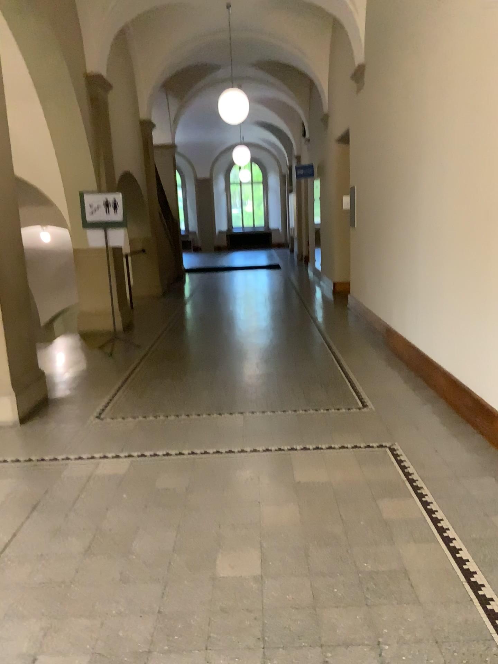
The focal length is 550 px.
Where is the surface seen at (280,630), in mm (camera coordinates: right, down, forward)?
(117, 1106, 2004)

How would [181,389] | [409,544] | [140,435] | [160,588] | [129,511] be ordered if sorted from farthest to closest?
[181,389] → [140,435] → [129,511] → [409,544] → [160,588]

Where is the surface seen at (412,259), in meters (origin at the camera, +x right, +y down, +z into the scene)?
(1.40, -0.55, 4.70)

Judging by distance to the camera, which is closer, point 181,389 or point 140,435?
point 140,435

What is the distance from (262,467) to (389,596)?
4.17ft

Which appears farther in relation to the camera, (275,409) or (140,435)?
(275,409)

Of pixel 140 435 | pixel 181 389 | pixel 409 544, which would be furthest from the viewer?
pixel 181 389

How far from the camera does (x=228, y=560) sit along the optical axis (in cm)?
241

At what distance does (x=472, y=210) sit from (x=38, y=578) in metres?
3.36

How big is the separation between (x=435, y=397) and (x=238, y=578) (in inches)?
102

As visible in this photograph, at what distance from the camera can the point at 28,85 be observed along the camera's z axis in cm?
461

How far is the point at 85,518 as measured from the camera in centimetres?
280

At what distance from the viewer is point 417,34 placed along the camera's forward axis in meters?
4.63

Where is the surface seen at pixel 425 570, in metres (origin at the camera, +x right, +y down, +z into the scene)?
(0.73, 1.01, 2.27)

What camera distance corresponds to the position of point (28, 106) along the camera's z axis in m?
4.54

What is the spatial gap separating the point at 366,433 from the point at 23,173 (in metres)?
3.39

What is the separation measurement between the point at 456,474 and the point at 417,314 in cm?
188

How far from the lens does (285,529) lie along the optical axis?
2.63m

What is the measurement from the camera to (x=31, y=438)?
154 inches

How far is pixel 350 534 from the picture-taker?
8.40 ft

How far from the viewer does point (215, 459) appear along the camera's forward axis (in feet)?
11.3

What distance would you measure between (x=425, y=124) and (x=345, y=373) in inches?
85.2
